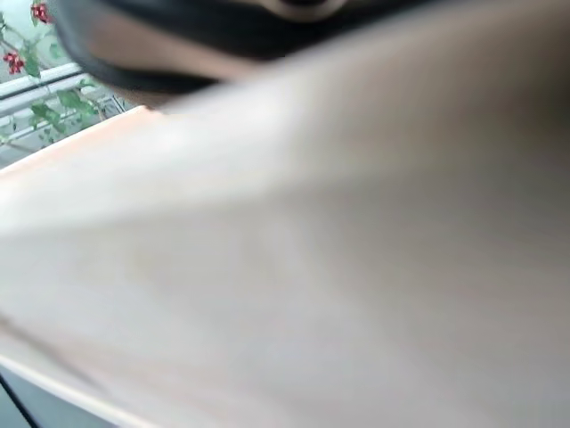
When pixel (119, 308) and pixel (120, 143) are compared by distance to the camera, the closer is pixel (120, 143).
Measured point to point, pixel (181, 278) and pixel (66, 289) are 9.0 centimetres apart.
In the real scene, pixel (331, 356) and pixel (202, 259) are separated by 5.5 centimetres, point to point.
